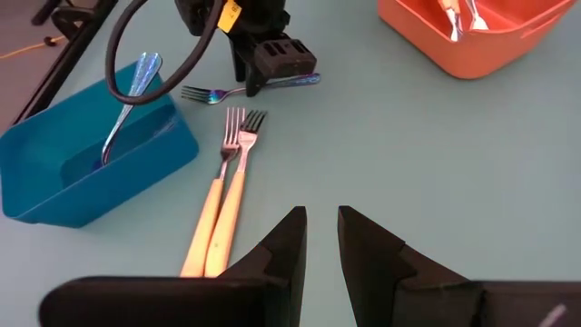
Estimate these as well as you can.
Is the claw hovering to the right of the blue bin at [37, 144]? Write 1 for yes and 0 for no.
1
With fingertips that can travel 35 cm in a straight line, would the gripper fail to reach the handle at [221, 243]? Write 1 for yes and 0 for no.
0
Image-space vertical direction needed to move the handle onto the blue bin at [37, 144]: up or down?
up
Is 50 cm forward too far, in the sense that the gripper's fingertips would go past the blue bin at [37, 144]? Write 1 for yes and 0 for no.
1
